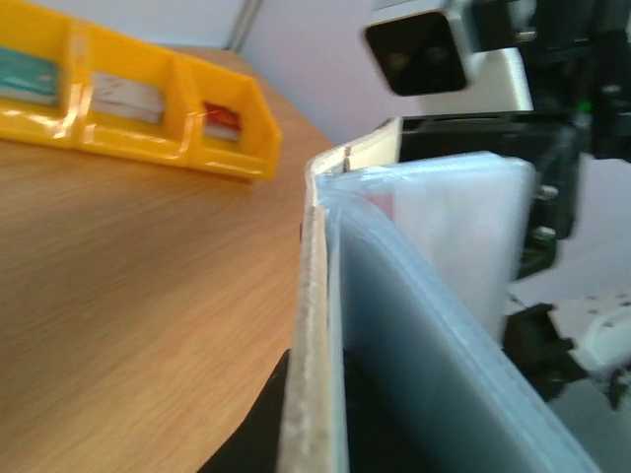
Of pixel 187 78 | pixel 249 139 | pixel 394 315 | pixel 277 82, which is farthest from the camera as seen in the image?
pixel 277 82

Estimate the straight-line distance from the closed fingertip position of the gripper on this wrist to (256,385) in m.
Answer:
0.291

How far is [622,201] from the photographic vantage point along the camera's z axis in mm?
612

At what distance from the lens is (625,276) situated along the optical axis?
0.643 metres

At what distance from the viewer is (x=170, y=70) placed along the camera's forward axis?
1.714 ft

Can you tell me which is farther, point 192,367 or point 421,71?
point 192,367

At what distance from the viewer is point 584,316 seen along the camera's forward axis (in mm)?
397

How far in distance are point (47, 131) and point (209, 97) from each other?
257 millimetres

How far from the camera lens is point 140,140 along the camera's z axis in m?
0.440

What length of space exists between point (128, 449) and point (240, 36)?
2.669ft

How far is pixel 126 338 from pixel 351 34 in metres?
0.656

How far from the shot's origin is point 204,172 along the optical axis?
52.1cm

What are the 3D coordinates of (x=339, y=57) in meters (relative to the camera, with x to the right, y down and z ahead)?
(0.053, -0.344, 0.751)

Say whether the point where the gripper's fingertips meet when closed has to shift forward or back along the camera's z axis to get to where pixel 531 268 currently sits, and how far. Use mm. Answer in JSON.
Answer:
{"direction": "forward", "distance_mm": 74}

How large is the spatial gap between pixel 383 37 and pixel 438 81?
32 mm

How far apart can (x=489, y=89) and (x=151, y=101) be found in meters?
0.461

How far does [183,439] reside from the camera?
29.9 cm

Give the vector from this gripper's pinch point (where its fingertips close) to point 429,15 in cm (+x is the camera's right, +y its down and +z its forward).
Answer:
(4.5, -11.9, 5.4)

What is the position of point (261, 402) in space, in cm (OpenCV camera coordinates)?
(-0.9, 3.0, 6.7)

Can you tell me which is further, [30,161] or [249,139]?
[249,139]

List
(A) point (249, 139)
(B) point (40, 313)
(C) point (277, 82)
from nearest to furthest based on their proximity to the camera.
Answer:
(B) point (40, 313)
(A) point (249, 139)
(C) point (277, 82)

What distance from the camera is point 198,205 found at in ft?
1.556

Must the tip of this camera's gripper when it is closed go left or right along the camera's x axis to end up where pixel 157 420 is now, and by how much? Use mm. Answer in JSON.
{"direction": "left", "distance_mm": 122}

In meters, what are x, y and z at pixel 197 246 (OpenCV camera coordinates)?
(-0.128, 0.015, 0.432)

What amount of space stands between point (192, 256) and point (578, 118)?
36.1 cm

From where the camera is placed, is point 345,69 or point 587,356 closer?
point 587,356

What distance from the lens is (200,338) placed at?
0.362 meters
